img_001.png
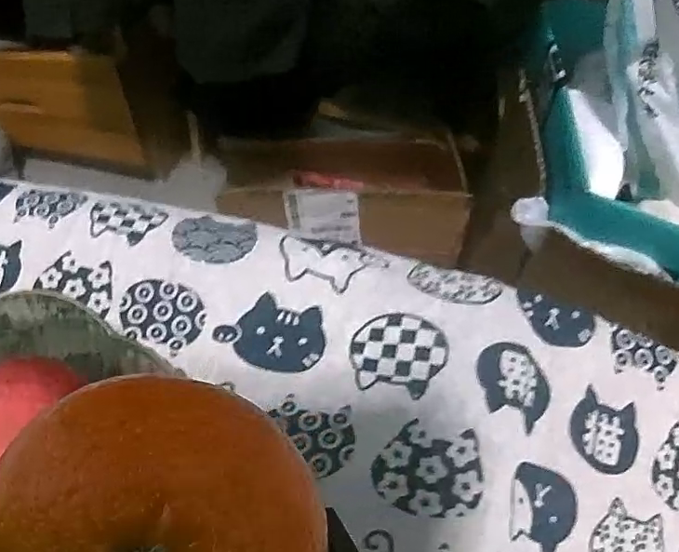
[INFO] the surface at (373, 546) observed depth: 0.18 meters
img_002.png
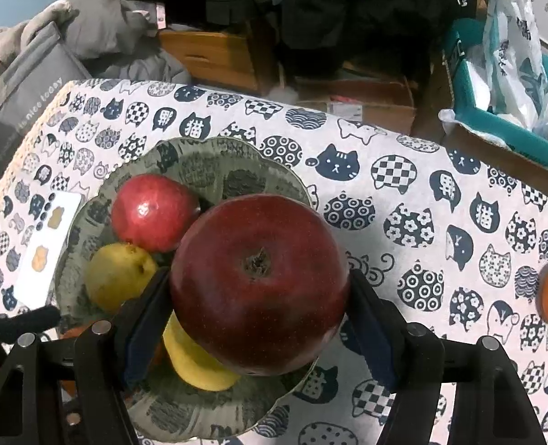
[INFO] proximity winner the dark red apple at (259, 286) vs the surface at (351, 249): The dark red apple at (259, 286)
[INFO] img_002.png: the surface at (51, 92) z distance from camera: 0.35 meters
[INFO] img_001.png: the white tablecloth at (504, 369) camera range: 0.22 meters
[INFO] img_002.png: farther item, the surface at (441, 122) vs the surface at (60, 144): The surface at (441, 122)
